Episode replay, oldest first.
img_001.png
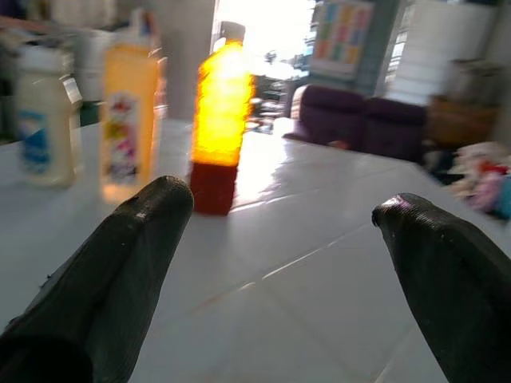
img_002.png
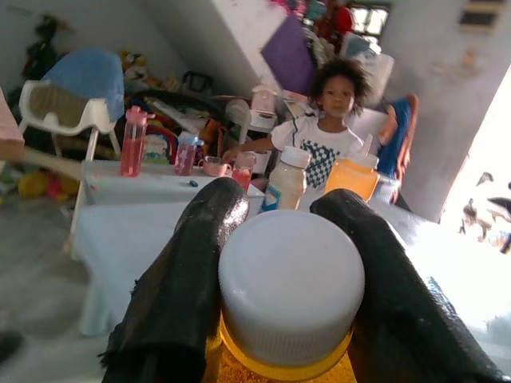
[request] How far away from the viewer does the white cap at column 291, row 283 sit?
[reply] ~6.0 centimetres
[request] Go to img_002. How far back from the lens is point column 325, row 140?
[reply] ~121.9 centimetres
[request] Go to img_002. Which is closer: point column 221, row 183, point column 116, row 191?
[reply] point column 221, row 183
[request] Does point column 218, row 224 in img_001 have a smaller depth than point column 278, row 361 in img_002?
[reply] no
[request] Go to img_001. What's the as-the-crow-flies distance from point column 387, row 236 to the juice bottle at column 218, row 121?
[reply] ~24.9 centimetres
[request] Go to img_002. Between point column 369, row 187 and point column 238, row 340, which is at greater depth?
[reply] point column 369, row 187
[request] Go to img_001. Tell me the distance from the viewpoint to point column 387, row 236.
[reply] ~9.6 centimetres
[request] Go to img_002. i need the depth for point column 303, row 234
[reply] ~6.8 centimetres
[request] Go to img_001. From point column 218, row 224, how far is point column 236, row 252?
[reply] ~5.2 centimetres
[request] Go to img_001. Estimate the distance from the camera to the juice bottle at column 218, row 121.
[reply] ~31.9 centimetres
